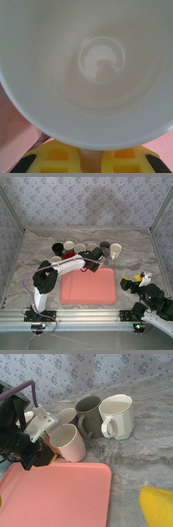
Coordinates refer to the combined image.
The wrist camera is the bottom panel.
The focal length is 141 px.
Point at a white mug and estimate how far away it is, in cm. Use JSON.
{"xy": [116, 415], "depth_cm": 33.7}
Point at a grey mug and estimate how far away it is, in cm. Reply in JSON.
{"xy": [88, 415], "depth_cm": 39.3}
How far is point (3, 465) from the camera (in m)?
0.533
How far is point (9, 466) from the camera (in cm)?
54.7
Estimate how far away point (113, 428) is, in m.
0.365
